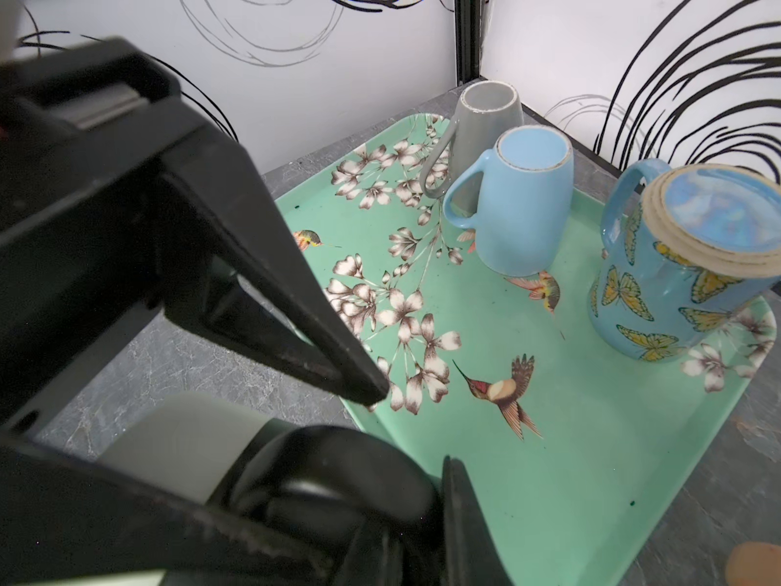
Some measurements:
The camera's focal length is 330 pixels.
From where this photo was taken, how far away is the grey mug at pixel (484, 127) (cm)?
29.8 cm.
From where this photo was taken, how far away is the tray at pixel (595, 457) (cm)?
23.3 cm.
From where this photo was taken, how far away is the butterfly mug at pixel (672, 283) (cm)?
19.7 cm.
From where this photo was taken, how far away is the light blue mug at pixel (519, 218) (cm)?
26.8 cm.
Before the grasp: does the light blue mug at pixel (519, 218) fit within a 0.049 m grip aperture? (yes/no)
No.
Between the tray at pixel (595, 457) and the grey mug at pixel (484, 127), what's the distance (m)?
0.266 m.
